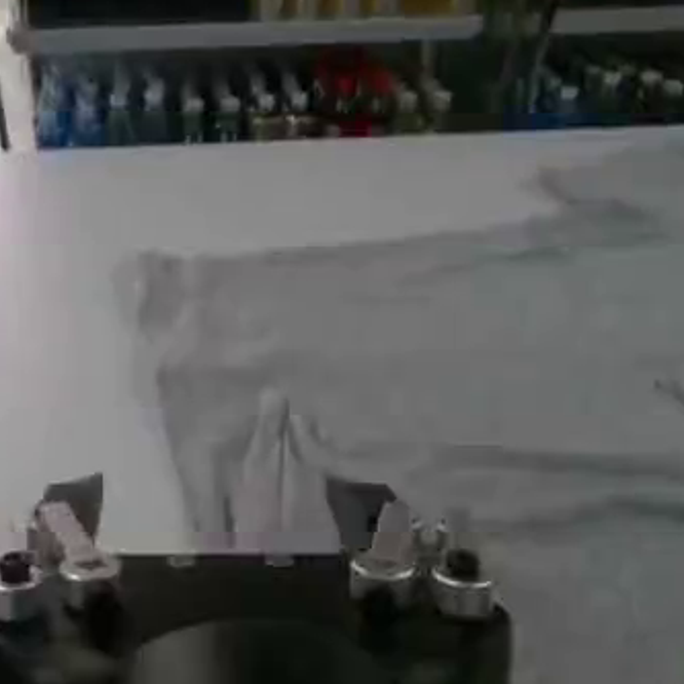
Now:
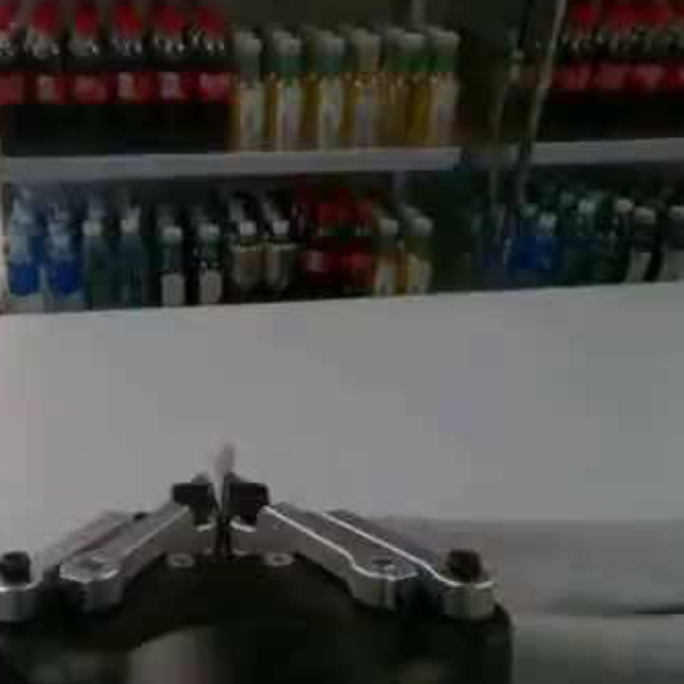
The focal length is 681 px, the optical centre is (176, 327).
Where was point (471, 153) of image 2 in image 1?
[493, 21]
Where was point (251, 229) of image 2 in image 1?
[271, 101]
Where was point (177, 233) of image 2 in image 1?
[199, 105]
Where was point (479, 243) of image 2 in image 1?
[499, 118]
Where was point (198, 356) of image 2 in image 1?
[190, 182]
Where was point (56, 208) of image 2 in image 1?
[84, 82]
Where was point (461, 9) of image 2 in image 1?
out of view
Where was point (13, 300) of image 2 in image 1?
hidden
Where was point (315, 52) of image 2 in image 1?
out of view
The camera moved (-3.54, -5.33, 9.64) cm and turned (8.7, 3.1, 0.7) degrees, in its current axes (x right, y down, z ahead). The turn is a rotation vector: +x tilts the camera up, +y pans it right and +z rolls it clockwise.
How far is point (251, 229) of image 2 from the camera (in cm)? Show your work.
Match in image 1: (271, 101)
Lens distortion: small
Without the rotation = (271, 101) rotated by (-8.7, -3.1, -0.7) degrees = (229, 211)
Shift in x = 229 − 251 = -22 px
Pixels from centre = 229 − 176 = 53 px
Depth = (focal length × move right − pixels from centre × move ahead) ÷ shift = (681 × (-3.54) − 53 × 9.64) ÷ (-22) = (-2410.74 − 510.92) ÷ (-22) = -2921.66 ÷ (-22) = 132.8 cm
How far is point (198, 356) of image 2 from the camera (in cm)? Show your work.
Match in image 1: (190, 182)
Lens distortion: small
Without the rotation = (190, 182) rotated by (-8.7, -3.1, -0.7) degrees = (152, 288)
Shift in y = 288 − 356 = -68 px
Pixels from centre = 288 − 327 = -39 px
Depth = (focal length × move down − pixels from centre × move ahead) ÷ shift = (681 × (-5.33) − (-39) × 9.64) ÷ (-68) = (-3629.73 − (-375.96)) ÷ (-68) = -3253.77 ÷ (-68) = 47.8 cm
